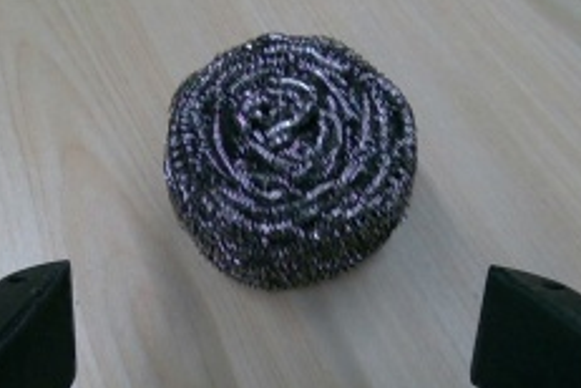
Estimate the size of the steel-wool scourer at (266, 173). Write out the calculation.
Physical size ≈ 5.6 cm
Endpoints: (187, 226), (397, 87)
Size in the image = √((397 − 187)² + (226 − 87)²) = 252 px
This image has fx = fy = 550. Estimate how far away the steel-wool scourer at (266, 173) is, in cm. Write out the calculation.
Distance from the camera = focal length × physical size / size in the image = 550 × 5.6 / 252 = 12.2 cm
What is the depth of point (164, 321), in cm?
14.5
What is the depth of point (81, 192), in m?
0.158
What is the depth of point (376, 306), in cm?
14.3
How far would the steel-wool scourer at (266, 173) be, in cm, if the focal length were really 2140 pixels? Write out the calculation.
Distance from the camera = focal length × physical size / size in the image = 2140 × 5.6 / 252 = 47.6 cm
